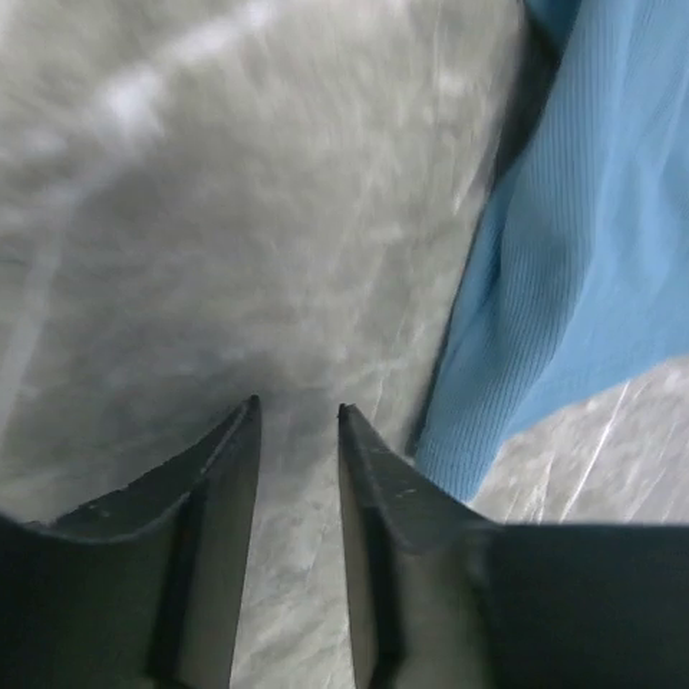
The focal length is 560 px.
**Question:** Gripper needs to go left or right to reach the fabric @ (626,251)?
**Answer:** right

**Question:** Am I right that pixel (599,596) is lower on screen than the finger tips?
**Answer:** yes

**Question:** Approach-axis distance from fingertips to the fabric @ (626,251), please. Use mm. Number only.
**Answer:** 82

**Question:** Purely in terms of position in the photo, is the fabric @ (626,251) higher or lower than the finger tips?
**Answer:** higher

